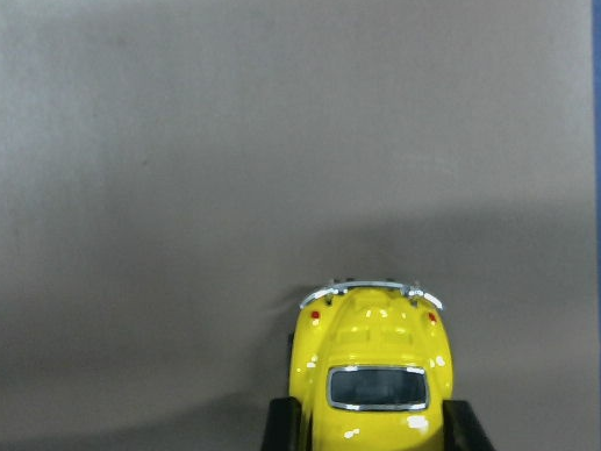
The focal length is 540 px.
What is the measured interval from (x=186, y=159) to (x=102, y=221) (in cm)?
3.1

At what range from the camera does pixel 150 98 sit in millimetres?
157

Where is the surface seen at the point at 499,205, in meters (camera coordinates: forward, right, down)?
(0.163, 0.061, -0.006)

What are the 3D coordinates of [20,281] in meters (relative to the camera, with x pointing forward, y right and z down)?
(0.163, -0.083, 0.017)

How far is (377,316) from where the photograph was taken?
146 mm

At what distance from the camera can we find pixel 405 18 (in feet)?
0.509

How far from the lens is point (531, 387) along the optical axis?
6.71 inches

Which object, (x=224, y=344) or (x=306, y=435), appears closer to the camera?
(x=306, y=435)

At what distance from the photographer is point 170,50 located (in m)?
0.155

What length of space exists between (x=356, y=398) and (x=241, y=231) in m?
0.060

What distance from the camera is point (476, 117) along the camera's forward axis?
159mm

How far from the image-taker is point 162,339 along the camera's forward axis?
16.6 cm

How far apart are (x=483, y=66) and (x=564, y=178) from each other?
4.2 cm

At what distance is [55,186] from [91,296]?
34 mm

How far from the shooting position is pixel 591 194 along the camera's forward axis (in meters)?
0.163

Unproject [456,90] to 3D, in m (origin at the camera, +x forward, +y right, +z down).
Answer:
(0.158, 0.046, -0.040)

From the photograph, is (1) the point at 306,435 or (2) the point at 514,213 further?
(2) the point at 514,213

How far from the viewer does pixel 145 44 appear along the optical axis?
0.155 meters

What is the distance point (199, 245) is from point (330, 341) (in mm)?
50

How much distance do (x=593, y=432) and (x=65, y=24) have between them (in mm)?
206

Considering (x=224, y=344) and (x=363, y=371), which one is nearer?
(x=363, y=371)
